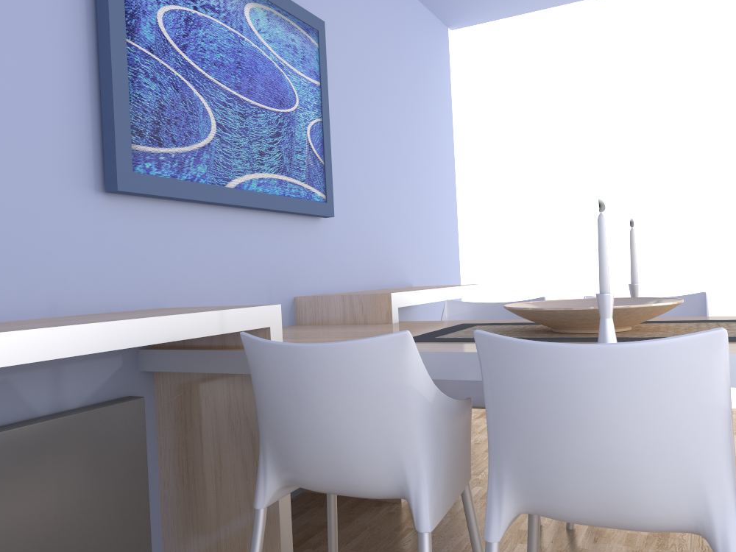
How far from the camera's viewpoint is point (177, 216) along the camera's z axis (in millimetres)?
2207

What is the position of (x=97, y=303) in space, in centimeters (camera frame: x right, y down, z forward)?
(-79, 8, 190)

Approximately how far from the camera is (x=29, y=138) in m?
1.73

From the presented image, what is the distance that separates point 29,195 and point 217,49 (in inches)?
36.1

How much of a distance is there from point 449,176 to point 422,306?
108 centimetres

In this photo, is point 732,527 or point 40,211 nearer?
point 732,527

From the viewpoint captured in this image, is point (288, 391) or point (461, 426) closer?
point (288, 391)

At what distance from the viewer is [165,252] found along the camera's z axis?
2152mm

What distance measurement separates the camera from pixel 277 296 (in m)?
2.70

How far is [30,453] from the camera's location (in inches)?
63.2

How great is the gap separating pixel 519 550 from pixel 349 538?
58cm

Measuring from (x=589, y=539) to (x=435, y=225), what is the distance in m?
2.52

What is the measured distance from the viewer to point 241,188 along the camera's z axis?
7.90 ft

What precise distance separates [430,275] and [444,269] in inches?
10.5

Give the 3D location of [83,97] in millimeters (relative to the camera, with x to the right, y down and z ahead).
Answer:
(-822, -516, 1891)

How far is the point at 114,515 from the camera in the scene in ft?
5.97

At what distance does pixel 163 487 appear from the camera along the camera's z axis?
207 cm

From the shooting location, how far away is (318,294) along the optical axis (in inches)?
117

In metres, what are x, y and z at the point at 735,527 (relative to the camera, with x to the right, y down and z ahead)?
(0.63, 0.43, 1.12)

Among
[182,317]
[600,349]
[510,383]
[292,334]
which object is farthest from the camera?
[292,334]

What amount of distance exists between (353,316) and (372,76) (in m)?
1.56

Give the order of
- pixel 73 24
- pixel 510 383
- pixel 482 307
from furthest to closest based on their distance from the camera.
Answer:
pixel 482 307, pixel 73 24, pixel 510 383
